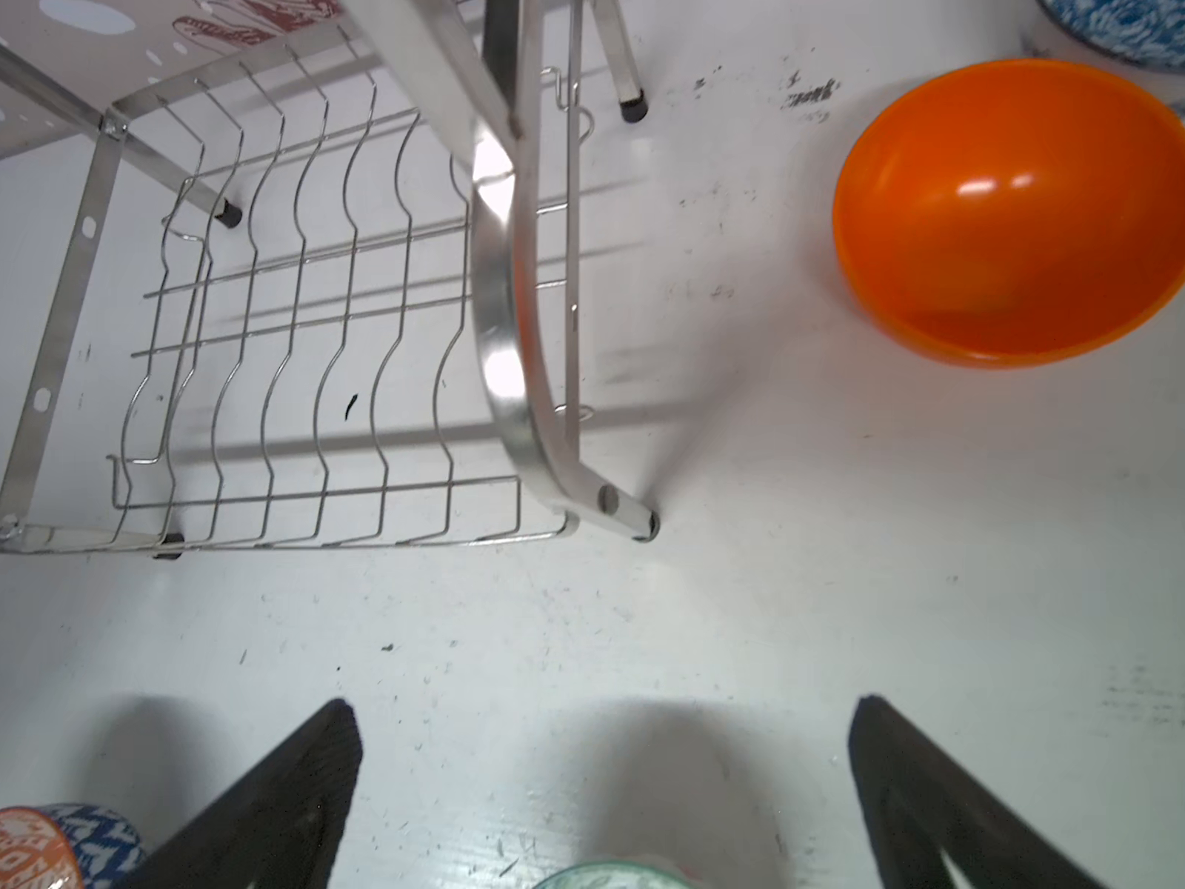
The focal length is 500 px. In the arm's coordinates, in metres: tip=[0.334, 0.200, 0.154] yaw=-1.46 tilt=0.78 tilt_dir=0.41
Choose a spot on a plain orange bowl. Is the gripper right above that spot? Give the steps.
Plain orange bowl: pixel (1025, 187)
Going straight down, the gripper lands at: (689, 641)
Offset right in the image ≈ 0.148 m
Offset up in the image ≈ 0.168 m
Image right, in the arm's axes = (cos(yaw), sin(yaw)) = (cos(-1.46), sin(-1.46)) = (0.111, -0.994)
Image up, in the arm's axes = (-sin(yaw), cos(yaw)) = (0.994, 0.111)
Move = offset right · image right + offset up · image up = 0.148 · (0.111, -0.994) + 0.168 · (0.994, 0.111) = (0.183, -0.128) m
Target = tip + move = (0.334, 0.200) + (0.183, -0.128) = (0.517, 0.072) m
Length of the move = √(0.183² + (-0.128)²) = 0.223 m
Lined up (within 0.02 m)? 0.223 ≥ 0.02, so no
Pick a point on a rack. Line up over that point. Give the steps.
Rack: pixel (353, 347)
Going straight down, the gripper lands at: (689, 641)
Offset right in the image ≈ -0.200 m
Offset up in the image ≈ 0.160 m
Image right, in the arm's axes = (cos(yaw), sin(yaw)) = (cos(-1.46), sin(-1.46)) = (0.111, -0.994)
Image up, in the arm's axes = (-sin(yaw), cos(yaw)) = (0.994, 0.111)
Move = offset right · image right + offset up · image up = -0.200 · (0.111, -0.994) + 0.160 · (0.994, 0.111) = (0.137, 0.217) m
Target = tip + move = (0.334, 0.200) + (0.137, 0.217) = (0.471, 0.417) m
Length of the move = √(0.137² + 0.217²) = 0.257 m
Lined up to begin with (within 0.02 m)? 0.257 ≥ 0.02, so no
